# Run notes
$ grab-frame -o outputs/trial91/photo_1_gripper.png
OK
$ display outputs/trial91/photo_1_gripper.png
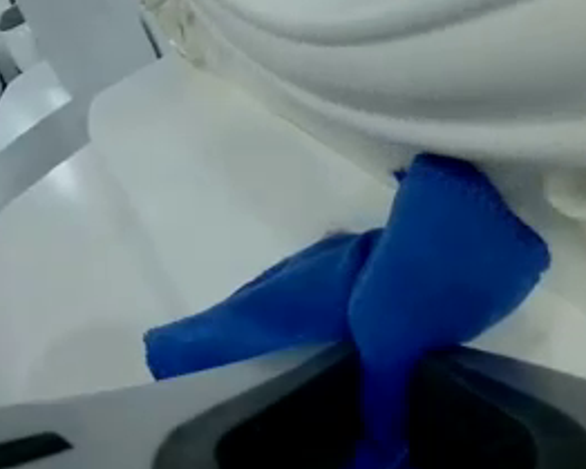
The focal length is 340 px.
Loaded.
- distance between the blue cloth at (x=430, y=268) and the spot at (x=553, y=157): 5 cm
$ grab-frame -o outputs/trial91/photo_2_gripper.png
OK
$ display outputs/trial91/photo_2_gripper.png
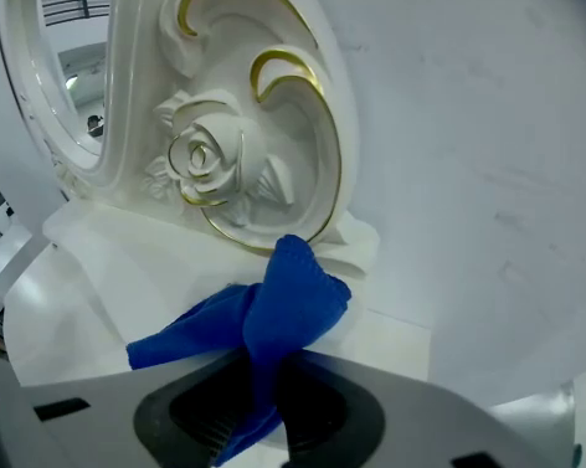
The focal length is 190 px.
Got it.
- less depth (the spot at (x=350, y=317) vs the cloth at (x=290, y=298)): The cloth at (x=290, y=298)
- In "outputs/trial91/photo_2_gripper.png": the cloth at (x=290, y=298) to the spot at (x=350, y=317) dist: 7 cm
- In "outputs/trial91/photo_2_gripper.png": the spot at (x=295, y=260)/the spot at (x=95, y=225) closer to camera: The spot at (x=295, y=260)
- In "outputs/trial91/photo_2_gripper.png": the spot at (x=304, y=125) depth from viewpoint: 9 cm
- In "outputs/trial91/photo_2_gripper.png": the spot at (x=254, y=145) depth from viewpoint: 11 cm
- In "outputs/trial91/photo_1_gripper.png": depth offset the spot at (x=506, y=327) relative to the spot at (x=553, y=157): 5 cm
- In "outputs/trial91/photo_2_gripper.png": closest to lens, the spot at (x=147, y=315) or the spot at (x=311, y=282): The spot at (x=311, y=282)
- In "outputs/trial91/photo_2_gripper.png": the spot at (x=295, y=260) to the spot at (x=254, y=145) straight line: 7 cm
